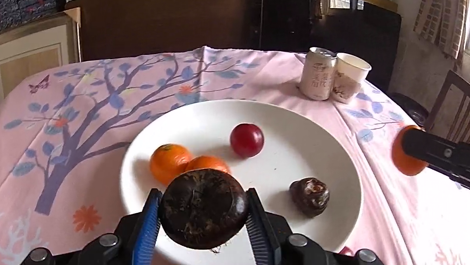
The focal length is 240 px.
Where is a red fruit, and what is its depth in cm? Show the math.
Location: (247, 137)
Opposite edges: (247, 123), (247, 157)
Span in the image = 157 - 123 = 34 px
Physical span ~ 4.0 cm
Depth = focal length * physical span / span in the image = 240 * 4.0 / 34 = 28.2 cm
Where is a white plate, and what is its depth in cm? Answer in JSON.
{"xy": [299, 149], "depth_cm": 29.8}
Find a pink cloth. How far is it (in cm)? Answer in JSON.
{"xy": [38, 179], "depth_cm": 25.5}
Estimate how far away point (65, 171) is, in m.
0.27
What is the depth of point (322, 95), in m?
0.41
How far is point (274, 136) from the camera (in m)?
0.32
